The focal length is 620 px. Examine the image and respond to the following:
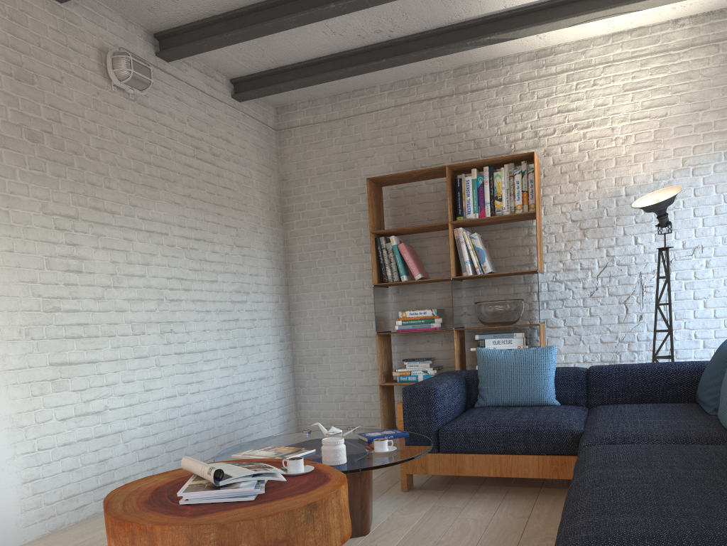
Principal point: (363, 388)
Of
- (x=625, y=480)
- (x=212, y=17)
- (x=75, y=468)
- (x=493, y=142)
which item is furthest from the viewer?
(x=493, y=142)

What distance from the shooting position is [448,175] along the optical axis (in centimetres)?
477

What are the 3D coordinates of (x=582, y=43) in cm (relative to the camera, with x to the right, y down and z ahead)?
(165, -260, 467)

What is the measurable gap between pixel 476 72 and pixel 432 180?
88 cm

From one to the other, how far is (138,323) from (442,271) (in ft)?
8.36

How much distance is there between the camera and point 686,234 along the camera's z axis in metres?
4.56

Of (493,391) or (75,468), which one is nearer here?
(75,468)

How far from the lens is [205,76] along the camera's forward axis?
15.4 ft

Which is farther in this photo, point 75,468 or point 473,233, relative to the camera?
point 473,233

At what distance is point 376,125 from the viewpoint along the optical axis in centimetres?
534

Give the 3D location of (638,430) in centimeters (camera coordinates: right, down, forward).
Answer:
(131, 20, 294)

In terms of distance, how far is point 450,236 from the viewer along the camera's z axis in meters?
4.81

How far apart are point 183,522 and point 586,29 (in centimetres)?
456

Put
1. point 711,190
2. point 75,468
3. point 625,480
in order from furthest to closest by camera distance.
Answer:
1. point 711,190
2. point 75,468
3. point 625,480

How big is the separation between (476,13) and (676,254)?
223 centimetres

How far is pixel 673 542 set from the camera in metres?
1.54

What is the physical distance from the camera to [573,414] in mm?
3686

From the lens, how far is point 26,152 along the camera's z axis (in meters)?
3.24

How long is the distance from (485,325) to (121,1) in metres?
3.27

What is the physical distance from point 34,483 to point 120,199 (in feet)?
5.89

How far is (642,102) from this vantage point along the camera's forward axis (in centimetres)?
457

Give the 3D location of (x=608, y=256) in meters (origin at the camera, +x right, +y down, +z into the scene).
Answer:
(1.89, -1.02, 4.78)

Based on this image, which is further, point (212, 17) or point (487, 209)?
point (487, 209)
